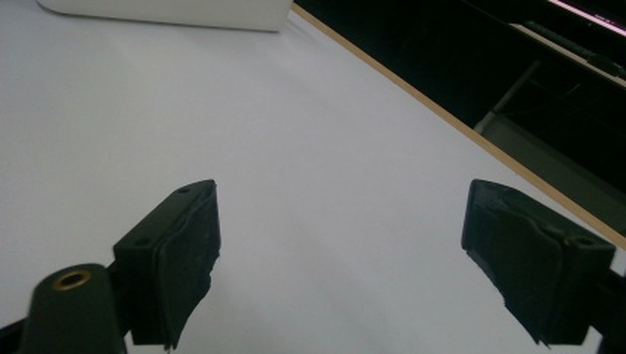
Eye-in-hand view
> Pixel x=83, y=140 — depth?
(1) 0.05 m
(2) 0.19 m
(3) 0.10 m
2
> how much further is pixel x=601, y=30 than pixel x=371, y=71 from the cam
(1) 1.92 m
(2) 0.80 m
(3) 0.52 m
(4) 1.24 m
2
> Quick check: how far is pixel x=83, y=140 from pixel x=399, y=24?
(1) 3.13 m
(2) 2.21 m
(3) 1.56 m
3
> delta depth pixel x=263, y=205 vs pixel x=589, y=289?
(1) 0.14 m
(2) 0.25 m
1
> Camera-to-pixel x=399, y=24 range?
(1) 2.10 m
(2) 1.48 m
2
